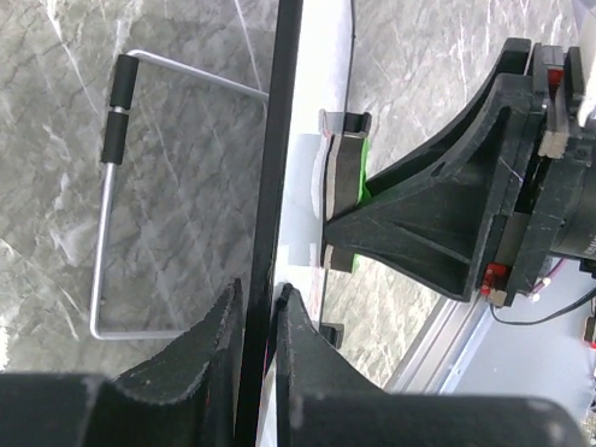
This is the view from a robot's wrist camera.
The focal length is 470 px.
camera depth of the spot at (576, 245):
7.5 in.
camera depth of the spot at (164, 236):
10.5 in.
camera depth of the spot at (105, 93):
9.4 in.
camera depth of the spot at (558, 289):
25.0 in.
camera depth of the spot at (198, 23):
10.5 in.
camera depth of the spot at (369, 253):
9.7 in.
